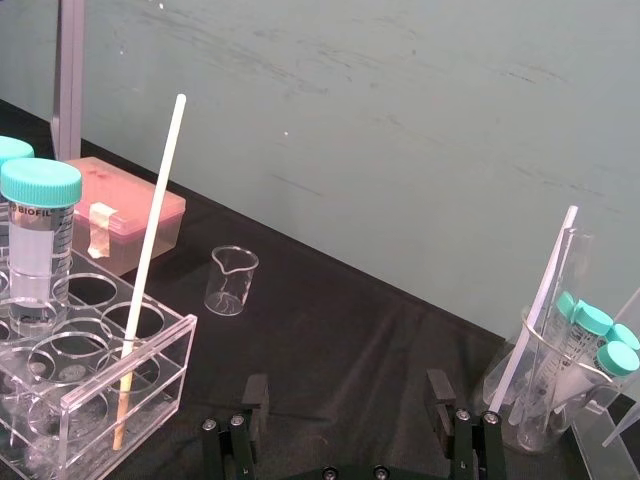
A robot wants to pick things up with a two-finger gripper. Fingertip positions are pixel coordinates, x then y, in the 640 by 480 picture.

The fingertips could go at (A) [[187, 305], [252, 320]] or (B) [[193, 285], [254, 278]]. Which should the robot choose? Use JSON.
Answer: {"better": "B", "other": "misses"}

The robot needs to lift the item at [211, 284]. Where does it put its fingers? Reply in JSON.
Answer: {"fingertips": [[193, 277], [262, 292]]}

